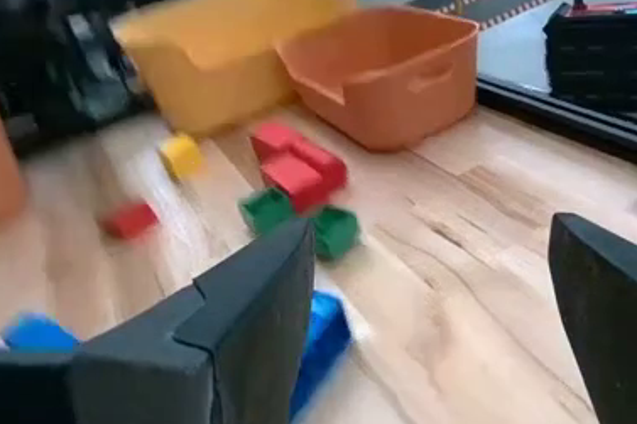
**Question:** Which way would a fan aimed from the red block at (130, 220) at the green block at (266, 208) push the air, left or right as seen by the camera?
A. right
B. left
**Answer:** A. right

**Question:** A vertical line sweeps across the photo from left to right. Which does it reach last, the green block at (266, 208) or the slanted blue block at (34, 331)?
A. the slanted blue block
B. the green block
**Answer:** B. the green block

